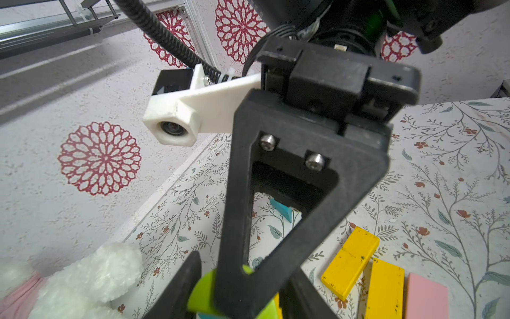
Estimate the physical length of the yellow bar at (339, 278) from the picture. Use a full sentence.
At full length, the yellow bar at (339, 278) measures close to 9.1 centimetres.
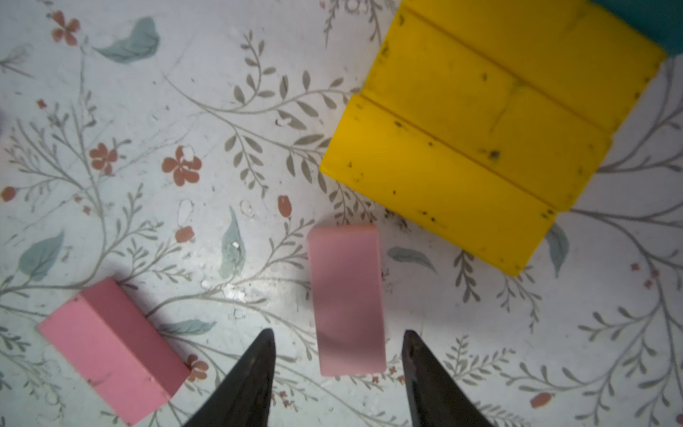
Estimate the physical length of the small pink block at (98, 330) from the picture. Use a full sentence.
At full length, the small pink block at (98, 330) measures close to 5.9 centimetres.
